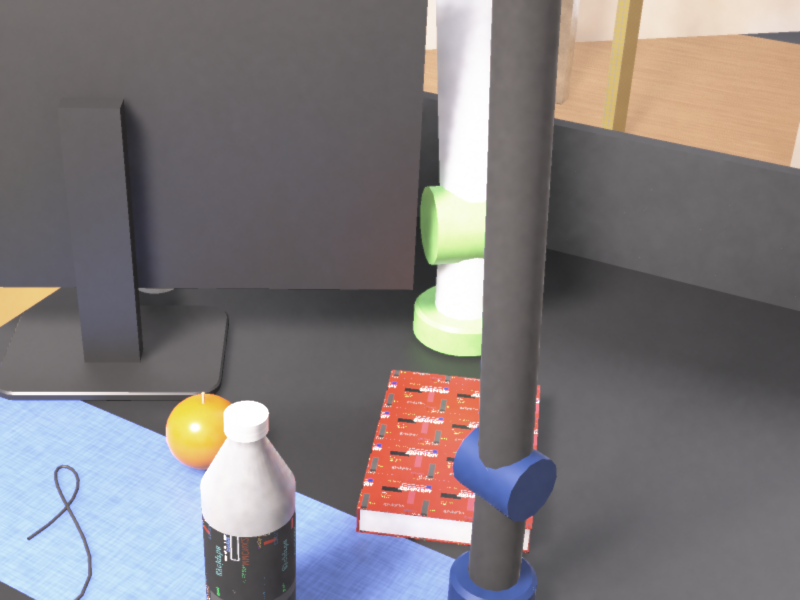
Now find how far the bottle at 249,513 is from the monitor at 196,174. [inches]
roughly 16.7 in
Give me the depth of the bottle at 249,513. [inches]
roughly 32.5 in
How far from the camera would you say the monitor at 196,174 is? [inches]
roughly 45.0 in
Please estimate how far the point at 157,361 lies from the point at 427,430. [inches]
roughly 11.7 in
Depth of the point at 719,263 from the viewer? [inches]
roughly 55.0 in
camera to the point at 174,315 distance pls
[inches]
roughly 51.0 in
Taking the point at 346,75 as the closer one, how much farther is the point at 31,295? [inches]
roughly 41.3 in
